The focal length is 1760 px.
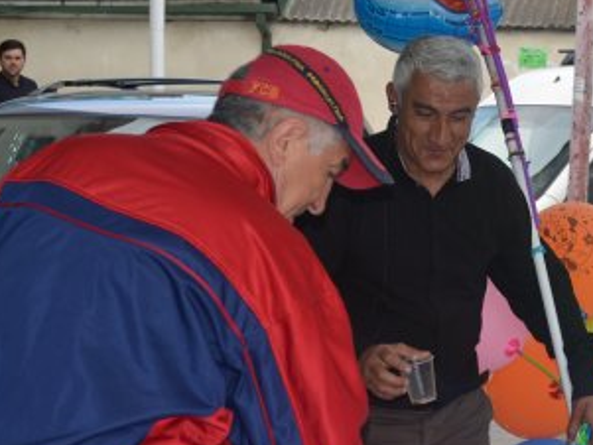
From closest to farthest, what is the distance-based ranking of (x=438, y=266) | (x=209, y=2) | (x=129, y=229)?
(x=129, y=229), (x=438, y=266), (x=209, y=2)

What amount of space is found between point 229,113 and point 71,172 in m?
0.41

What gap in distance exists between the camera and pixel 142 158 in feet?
9.74

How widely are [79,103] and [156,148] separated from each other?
576 centimetres

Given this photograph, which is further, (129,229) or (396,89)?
(396,89)

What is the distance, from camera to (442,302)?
484 centimetres

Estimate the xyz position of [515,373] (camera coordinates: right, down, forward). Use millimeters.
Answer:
(679, 470, 5463)

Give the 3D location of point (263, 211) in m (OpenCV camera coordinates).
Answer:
(-0.06, -0.02, 2.97)

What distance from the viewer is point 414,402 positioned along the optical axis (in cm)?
454

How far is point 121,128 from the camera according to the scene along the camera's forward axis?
8.02 m

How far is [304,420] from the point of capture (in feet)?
9.48

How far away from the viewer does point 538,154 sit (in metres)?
12.6

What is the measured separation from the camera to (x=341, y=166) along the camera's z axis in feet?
10.9

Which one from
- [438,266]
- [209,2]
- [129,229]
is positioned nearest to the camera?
[129,229]

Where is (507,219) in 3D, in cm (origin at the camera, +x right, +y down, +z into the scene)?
(60, -1, 501)

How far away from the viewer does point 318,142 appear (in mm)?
3254

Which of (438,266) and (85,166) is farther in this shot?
(438,266)

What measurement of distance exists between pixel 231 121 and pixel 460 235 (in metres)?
1.77

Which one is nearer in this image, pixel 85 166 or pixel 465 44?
pixel 85 166

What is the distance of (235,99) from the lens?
3.27m

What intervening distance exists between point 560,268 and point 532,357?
0.45 m

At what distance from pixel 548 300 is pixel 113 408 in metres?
2.36

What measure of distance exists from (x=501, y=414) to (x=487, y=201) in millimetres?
865
